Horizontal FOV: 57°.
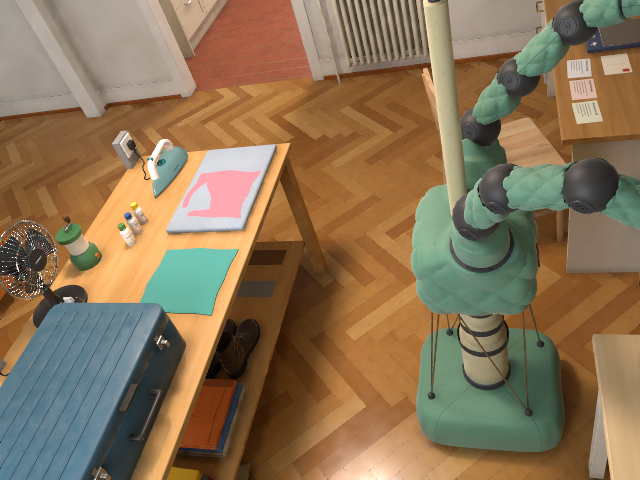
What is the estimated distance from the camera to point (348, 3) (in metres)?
3.88

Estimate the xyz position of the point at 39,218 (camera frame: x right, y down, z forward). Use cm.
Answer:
(-196.6, -15.1, 412.6)

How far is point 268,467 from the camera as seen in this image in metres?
2.37

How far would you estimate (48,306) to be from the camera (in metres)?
2.14

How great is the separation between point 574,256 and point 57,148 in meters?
4.03

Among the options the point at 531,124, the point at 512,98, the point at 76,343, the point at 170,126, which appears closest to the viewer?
the point at 512,98

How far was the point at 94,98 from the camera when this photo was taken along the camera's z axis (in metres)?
4.94

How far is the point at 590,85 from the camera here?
235.6 cm

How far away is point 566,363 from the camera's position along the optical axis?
2366 millimetres

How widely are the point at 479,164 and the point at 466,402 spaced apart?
95.0cm

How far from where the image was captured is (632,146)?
2.14 meters

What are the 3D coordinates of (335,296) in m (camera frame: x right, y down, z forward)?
(0.077, 0.281, 2.926)

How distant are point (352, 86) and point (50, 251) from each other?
2.83 meters

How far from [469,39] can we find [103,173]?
278.7cm

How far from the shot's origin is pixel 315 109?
422.7cm

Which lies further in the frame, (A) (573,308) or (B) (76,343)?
(A) (573,308)

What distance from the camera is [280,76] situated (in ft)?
15.48

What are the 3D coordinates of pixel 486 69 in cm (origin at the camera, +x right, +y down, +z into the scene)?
(114.1, -116.9, 403.5)

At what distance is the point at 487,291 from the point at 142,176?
1711 millimetres

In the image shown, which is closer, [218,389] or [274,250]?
[218,389]

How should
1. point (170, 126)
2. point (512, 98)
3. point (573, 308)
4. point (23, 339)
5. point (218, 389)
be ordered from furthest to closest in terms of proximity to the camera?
1. point (170, 126)
2. point (573, 308)
3. point (218, 389)
4. point (23, 339)
5. point (512, 98)

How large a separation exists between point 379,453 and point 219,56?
13.265 ft

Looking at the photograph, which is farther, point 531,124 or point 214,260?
point 531,124
